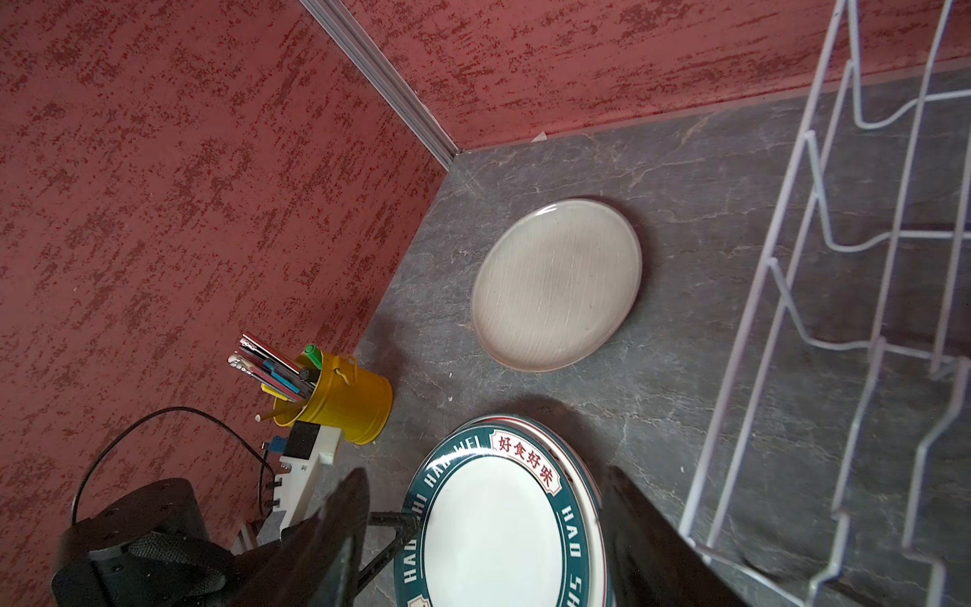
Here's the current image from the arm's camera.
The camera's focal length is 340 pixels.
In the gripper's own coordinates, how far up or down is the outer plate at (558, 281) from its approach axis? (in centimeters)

You'd move 7.2 centimeters down.

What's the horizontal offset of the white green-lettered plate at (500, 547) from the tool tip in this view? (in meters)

Looks like 0.017 meters to the right.

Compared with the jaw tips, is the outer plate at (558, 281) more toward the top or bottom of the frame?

The outer plate at (558, 281) is nearer the top of the frame than the jaw tips.

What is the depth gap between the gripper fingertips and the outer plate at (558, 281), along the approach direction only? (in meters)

About 0.297 meters, forward only.

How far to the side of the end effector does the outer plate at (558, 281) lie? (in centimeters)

8.7 centimeters to the right, more or less.

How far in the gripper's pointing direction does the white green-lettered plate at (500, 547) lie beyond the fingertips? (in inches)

4.5 inches ahead.

